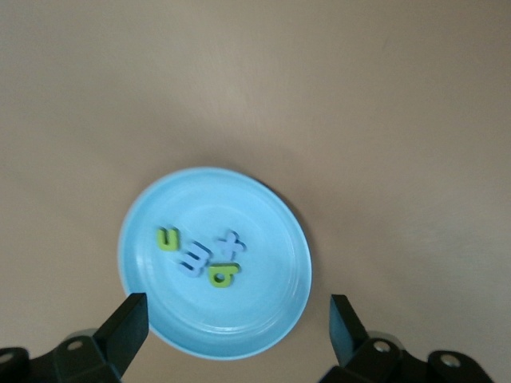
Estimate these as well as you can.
Report the depth value at the blue plate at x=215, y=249. In inches, please. A rough figure will do. Number only. -> 13
Where does the blue plate sit, left or right, with respect to the gripper? -> left
